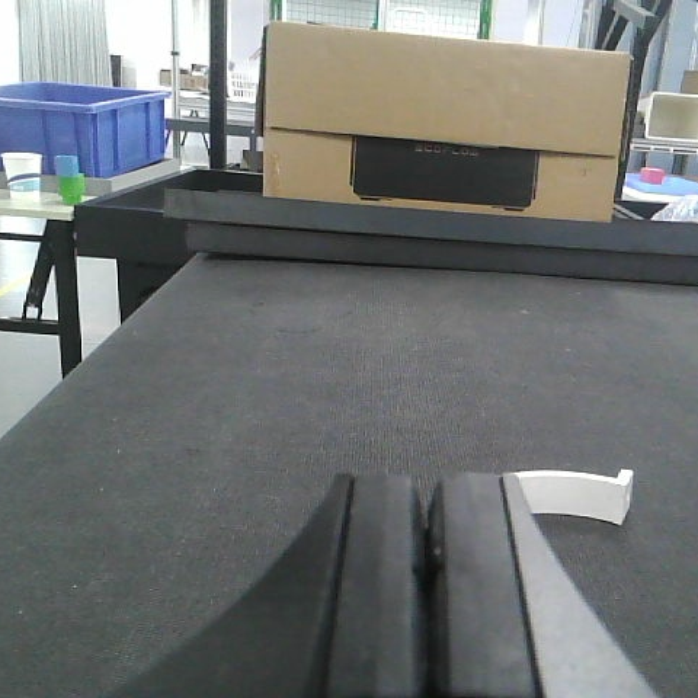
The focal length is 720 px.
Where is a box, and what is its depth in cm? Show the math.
Position in the image: (388, 119)
Edges: (265, 108), (620, 140)
Span in pixels = sqrt((620 - 265)^2 + (140 - 108)^2) = 356 px
Real span ≈ 47.7 cm
Distance from the camera = focal length * real span / span in pixels = 720 * 47.7 / 356 = 96.5 cm
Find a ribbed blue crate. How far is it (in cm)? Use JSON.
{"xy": [95, 134], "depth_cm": 145.9}
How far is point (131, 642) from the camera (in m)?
0.311
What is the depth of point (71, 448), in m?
0.463
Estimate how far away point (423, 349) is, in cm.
67.1
